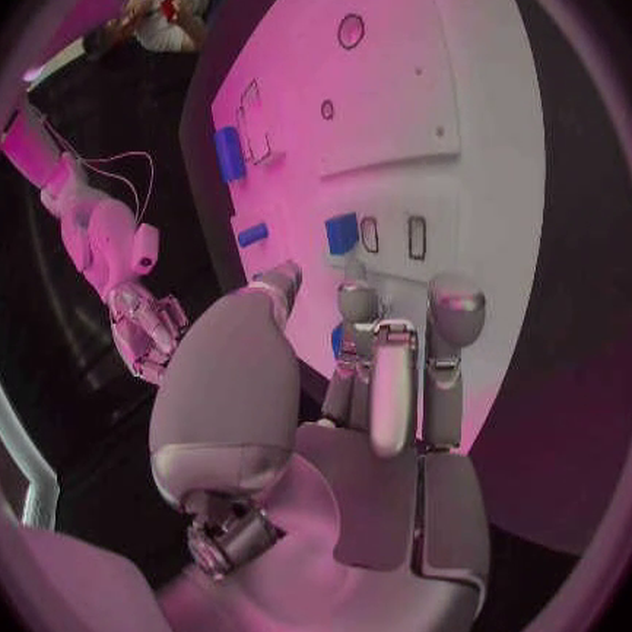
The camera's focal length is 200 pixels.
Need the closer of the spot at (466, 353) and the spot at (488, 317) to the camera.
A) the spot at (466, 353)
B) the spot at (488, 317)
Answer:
B) the spot at (488, 317)
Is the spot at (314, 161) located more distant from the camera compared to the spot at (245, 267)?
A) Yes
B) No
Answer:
B) No
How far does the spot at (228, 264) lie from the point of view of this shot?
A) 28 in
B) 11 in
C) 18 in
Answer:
C) 18 in
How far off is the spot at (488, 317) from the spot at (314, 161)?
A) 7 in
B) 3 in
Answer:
A) 7 in
